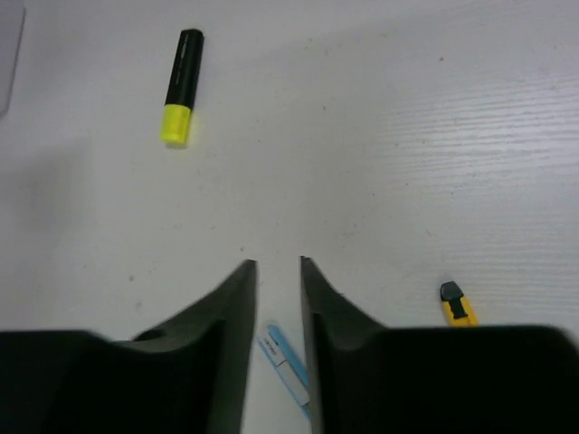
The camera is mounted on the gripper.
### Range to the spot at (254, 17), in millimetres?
The distance from the camera to the spot at (254, 17) is 304 mm.

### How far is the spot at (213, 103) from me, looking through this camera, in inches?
The camera is separated from the spot at (213, 103) by 12.5 in.

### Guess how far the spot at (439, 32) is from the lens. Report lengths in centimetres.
The spot at (439, 32) sits 24.2 cm from the camera.

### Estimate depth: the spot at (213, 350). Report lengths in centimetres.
Looking through the camera, the spot at (213, 350) is about 6.7 cm away.

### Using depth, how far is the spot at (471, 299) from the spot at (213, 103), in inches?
The spot at (471, 299) and the spot at (213, 103) sit about 10.1 in from each other.

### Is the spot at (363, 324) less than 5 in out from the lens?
yep

